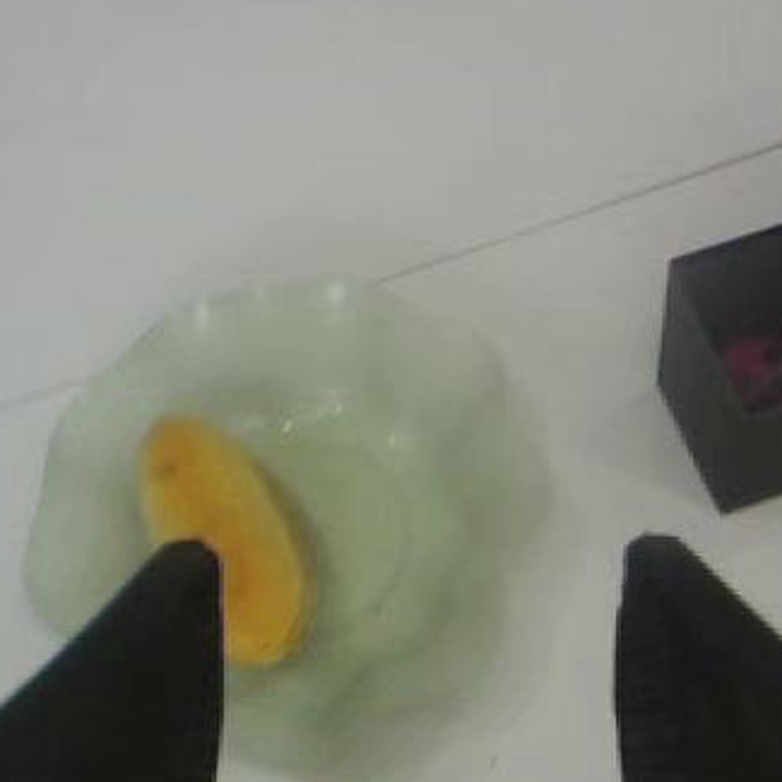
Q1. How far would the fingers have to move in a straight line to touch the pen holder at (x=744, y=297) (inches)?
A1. The fingertips are 14.8 inches from the pen holder at (x=744, y=297).

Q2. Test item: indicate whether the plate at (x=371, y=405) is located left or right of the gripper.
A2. I'd say left.

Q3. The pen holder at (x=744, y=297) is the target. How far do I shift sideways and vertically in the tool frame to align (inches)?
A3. To line the gripper up with the pen holder at (x=744, y=297) in its own frame, it should move 5.3 inches to the right and 3.6 inches down.

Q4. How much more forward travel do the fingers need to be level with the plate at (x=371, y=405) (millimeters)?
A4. Approximately 398 millimeters.

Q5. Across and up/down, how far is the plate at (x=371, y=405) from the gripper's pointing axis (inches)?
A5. In gripper coordinates, pointing the fingers straight at the plate at (x=371, y=405) calls for a shift of 0.6 inches to the left and 6.6 inches down.

